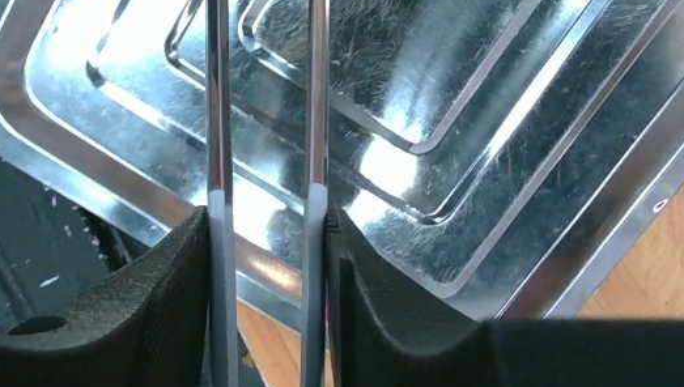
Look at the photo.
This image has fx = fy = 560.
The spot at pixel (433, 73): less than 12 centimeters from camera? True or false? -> false
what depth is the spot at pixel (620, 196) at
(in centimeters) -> 22.9 centimeters
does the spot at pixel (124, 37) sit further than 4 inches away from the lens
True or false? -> true
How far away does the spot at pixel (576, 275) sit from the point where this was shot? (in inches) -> 9.3 inches
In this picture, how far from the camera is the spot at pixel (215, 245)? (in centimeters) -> 13.0 centimeters
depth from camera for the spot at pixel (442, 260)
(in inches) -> 9.4 inches
